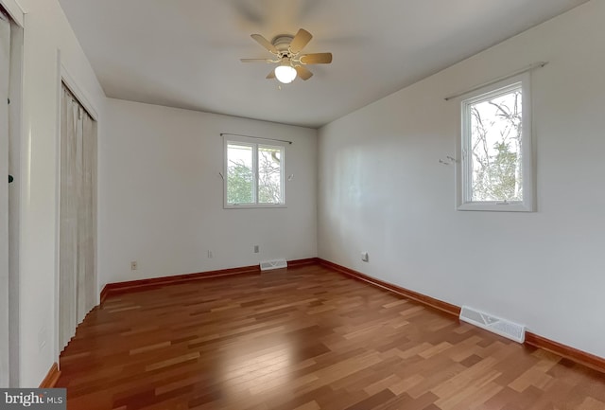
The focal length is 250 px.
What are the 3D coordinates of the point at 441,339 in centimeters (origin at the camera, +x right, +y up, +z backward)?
(122, -118, -221)

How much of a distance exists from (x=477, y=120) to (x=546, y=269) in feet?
4.95

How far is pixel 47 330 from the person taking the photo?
1650mm

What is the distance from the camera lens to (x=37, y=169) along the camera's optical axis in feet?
5.01

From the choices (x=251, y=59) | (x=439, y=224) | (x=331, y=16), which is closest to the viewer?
(x=331, y=16)

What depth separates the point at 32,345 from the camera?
145cm

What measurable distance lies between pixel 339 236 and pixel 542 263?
109 inches

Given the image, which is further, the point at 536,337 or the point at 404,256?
the point at 404,256

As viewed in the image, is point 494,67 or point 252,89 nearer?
point 494,67

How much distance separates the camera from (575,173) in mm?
1930

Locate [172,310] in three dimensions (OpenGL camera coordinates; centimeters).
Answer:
(-146, -118, -283)

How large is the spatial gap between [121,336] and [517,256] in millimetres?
3629

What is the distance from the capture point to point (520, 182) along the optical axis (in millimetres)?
2260

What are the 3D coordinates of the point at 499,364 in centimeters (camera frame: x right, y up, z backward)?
(147, -118, -187)

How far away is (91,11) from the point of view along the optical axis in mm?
1927

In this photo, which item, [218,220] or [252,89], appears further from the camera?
[218,220]

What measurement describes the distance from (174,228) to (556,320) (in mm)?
4476

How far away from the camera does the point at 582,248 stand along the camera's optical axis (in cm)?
190

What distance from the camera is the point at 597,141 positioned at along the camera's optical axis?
72.2 inches

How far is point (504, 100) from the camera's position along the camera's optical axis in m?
2.40

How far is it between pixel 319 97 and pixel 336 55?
3.30ft

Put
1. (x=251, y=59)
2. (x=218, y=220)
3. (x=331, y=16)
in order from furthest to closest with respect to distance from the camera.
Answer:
(x=218, y=220), (x=251, y=59), (x=331, y=16)

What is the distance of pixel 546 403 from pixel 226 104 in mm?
4384
